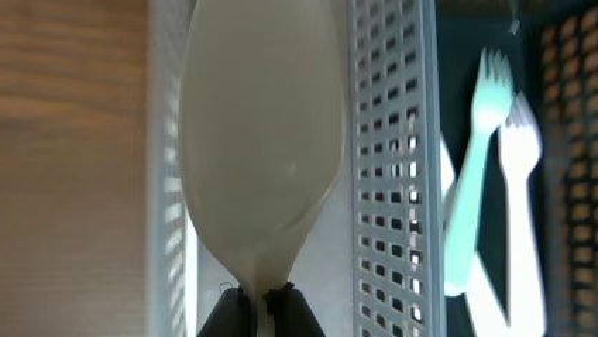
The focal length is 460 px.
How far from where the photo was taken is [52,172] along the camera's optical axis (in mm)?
257

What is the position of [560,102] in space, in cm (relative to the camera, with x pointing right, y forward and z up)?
(15.6, 28.7, 4.0)

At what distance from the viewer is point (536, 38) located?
300 millimetres

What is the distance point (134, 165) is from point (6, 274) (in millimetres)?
96

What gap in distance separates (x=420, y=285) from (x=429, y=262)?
16mm

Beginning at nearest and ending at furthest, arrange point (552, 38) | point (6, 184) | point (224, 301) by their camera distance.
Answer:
point (224, 301) → point (6, 184) → point (552, 38)

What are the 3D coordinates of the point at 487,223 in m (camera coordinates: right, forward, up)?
(0.117, 0.301, -0.034)

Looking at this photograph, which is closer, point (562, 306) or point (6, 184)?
point (6, 184)

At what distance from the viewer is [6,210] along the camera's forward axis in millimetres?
251

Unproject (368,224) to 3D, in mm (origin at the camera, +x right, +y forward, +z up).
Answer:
(39, 271, -32)

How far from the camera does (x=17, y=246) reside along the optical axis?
252 mm

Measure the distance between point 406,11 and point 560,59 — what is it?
0.409ft

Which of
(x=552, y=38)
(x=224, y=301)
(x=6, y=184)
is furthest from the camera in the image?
(x=552, y=38)

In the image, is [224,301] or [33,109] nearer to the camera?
[224,301]

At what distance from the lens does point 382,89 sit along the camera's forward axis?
0.825ft

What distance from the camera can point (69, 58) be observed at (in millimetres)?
261

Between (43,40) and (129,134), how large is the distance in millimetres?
77

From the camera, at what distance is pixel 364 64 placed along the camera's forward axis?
27.6 cm

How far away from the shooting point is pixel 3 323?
24.9 centimetres

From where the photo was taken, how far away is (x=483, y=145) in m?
0.295

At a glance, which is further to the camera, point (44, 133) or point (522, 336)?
point (522, 336)

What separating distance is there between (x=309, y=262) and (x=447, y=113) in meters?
0.129

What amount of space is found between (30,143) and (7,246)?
0.061 metres
